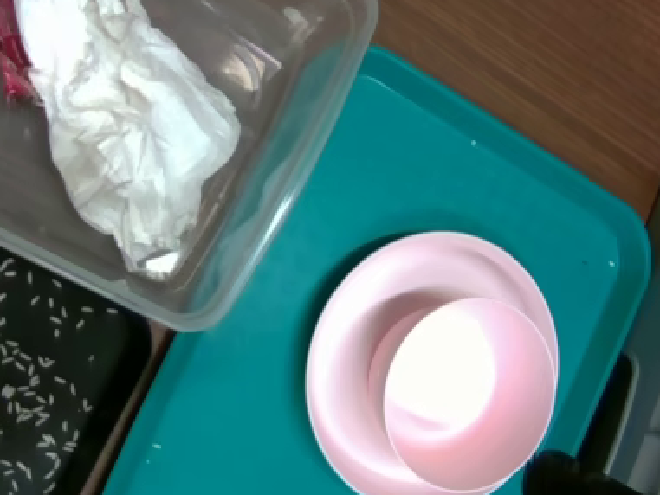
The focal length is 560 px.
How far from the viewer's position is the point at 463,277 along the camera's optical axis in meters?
0.402

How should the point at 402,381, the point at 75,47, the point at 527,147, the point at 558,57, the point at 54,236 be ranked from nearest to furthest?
1. the point at 75,47
2. the point at 54,236
3. the point at 402,381
4. the point at 527,147
5. the point at 558,57

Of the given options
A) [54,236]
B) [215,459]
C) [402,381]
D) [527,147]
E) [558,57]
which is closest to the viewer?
[54,236]

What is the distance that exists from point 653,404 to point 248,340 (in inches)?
11.18

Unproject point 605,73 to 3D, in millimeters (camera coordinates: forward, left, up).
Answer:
(460, -206, 131)

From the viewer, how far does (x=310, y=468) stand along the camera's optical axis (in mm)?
367

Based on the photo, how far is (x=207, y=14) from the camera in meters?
0.340

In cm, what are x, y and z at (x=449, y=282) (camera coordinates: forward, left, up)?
(39.9, -8.0, -2.5)

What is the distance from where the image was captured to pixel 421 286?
0.391m

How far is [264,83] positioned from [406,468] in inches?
10.69

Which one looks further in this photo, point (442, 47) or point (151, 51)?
point (442, 47)

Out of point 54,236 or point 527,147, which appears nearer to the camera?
point 54,236

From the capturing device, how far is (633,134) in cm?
47.0

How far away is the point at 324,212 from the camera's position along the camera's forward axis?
371 millimetres

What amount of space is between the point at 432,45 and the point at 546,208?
0.473 feet

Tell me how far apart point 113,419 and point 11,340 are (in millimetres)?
76

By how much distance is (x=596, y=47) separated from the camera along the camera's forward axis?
45.6 cm

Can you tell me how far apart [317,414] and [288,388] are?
0.083 ft

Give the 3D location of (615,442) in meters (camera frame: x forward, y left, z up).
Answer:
(0.417, -0.200, -0.138)

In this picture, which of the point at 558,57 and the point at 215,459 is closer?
the point at 215,459

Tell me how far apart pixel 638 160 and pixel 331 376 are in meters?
0.301

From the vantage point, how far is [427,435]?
39.3 cm

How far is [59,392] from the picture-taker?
30.9 centimetres
